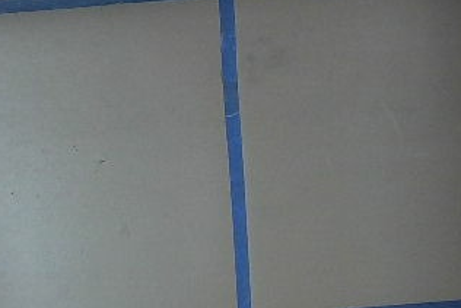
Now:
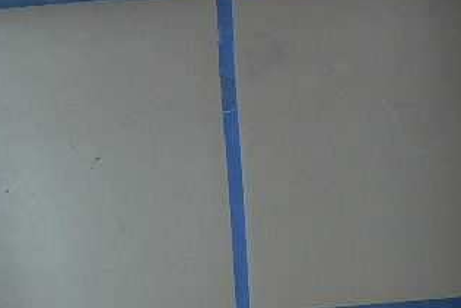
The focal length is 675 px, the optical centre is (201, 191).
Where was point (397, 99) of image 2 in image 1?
[397, 104]
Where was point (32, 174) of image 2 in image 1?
[37, 176]
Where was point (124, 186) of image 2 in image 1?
[128, 188]
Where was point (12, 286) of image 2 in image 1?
[16, 288]
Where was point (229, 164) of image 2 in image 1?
[231, 167]
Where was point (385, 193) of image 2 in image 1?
[386, 196]
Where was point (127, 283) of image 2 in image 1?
[130, 285]
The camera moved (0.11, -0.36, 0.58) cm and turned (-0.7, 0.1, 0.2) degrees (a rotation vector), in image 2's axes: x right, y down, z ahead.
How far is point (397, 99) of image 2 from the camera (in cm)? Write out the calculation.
Same point in image 1: (397, 104)
Lens distortion: small
With the camera's turn undone = (397, 104) rotated by (0.7, -0.1, -0.2) degrees = (396, 95)
Shift in y = 95 − 99 = -4 px, too small to triangulate
Depth by eye ≈ 46.3 cm
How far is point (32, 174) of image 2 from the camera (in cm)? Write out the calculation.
Same point in image 1: (37, 176)
Lens distortion: small
With the camera's turn undone = (37, 176) rotated by (0.7, -0.1, -0.2) degrees = (36, 168)
Shift in y = 168 − 174 = -6 px, too small to triangulate
Depth by eye ≈ 47.0 cm
